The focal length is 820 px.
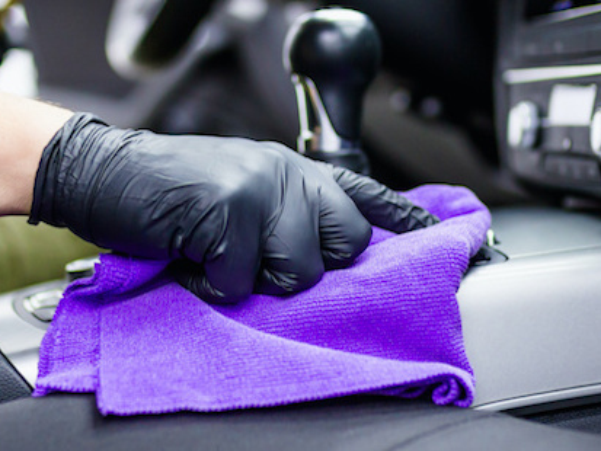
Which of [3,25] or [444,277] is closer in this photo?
[444,277]

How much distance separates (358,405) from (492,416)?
6cm

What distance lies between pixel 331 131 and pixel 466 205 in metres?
0.15

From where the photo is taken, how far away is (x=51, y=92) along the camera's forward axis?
5.75 ft

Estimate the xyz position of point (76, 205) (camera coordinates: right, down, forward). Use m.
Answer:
(-0.13, -0.01, 0.49)

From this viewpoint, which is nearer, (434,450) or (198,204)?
(434,450)

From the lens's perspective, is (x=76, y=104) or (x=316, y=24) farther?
(x=76, y=104)

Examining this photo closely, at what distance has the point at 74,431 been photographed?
0.38 metres

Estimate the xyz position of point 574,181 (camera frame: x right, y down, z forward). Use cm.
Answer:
(23, -4, 69)

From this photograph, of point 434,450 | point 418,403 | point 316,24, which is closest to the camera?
point 434,450

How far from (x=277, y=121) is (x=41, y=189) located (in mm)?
801

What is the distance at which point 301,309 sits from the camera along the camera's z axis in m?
0.44

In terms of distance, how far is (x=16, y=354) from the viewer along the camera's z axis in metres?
0.48

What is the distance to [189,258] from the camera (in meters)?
0.47

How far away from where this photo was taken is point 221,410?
0.39 m

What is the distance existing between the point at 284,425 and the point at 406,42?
0.76m

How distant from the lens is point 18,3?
1718mm

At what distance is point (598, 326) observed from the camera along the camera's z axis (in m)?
0.49

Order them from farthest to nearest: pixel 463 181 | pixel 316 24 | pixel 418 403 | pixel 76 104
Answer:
pixel 76 104, pixel 463 181, pixel 316 24, pixel 418 403

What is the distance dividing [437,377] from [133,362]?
0.15m

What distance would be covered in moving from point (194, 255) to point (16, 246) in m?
0.45

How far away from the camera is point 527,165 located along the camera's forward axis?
0.78 m

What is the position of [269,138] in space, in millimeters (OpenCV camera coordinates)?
(-48, -137, 1297)
